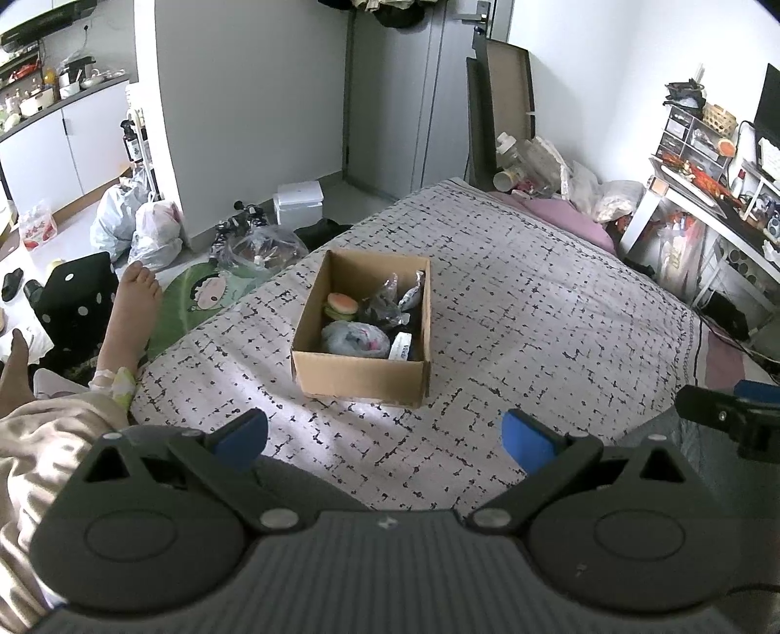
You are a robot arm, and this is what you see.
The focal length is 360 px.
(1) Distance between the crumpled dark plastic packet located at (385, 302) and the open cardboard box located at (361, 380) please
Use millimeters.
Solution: 135 mm
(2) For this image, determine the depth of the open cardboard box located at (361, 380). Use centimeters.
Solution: 39.7 cm
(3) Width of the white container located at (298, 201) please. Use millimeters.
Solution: 202 mm
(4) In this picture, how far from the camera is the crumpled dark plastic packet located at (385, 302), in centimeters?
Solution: 49.3 cm
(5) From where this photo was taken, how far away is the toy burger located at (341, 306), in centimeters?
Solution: 49.7 cm
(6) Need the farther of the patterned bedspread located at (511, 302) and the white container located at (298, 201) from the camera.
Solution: The white container
